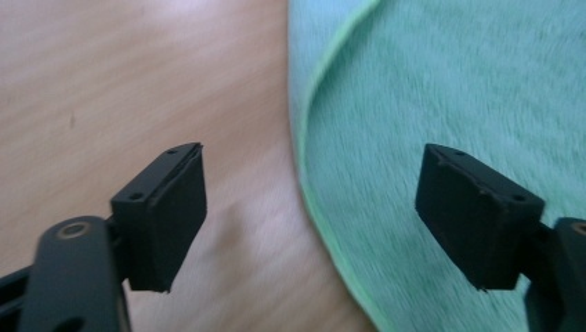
Operator: what depth is the spot at pixel (x=412, y=31) at
A) 779 mm
B) 459 mm
C) 270 mm
D) 159 mm
Robot: D
Operator: depth from camera for the spot at pixel (x=408, y=289)
A) 65 mm
B) 44 mm
C) 138 mm
D) 94 mm
Robot: D
Operator: Could you figure out which of the spot at pixel (x=279, y=197) and the spot at pixel (x=163, y=80) is farther away?
A) the spot at pixel (x=279, y=197)
B) the spot at pixel (x=163, y=80)
Robot: B
Operator: depth of the spot at pixel (x=29, y=257)
A) 186 mm
B) 117 mm
C) 295 mm
Robot: B
Operator: For the log: distance between the spot at pixel (x=76, y=226) and the spot at pixel (x=29, y=257)?
A) 77 mm
B) 157 mm
Robot: A
